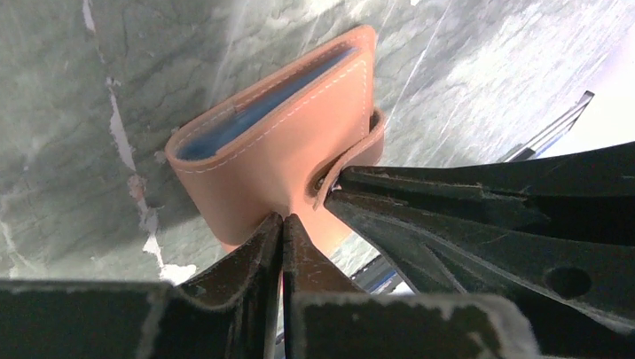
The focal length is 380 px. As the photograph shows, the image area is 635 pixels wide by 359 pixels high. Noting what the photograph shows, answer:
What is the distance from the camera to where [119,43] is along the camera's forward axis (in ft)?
0.274

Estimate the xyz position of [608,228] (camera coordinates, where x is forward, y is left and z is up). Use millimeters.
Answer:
(112, -82, -14)

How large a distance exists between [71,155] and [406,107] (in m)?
0.155

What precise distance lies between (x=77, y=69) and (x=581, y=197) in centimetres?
13.2

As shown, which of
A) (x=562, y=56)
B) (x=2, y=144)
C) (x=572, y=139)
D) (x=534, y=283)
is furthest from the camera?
(x=572, y=139)

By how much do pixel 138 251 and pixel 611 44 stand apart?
55.7 cm

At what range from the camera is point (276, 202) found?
138 millimetres

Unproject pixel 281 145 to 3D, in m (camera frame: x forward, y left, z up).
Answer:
(0.119, 0.011, 0.011)

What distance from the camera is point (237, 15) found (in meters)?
0.100

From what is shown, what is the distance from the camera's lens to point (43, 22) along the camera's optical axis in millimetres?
71

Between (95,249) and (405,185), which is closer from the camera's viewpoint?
(95,249)

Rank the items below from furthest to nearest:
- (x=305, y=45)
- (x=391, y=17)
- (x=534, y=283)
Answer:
1. (x=391, y=17)
2. (x=305, y=45)
3. (x=534, y=283)

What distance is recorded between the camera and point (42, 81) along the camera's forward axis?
77 mm

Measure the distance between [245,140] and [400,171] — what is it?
61mm

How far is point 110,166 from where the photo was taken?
10.1cm

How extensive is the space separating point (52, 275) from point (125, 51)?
0.072 m

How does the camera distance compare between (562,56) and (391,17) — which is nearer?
(391,17)

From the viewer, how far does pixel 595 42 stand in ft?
1.300

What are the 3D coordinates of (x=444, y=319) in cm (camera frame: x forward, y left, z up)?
(3.4, -1.1, -1.2)

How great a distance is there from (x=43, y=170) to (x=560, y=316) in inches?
5.75

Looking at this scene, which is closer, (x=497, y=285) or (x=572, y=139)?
(x=497, y=285)

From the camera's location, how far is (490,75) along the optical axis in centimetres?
25.2

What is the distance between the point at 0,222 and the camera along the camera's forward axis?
89mm
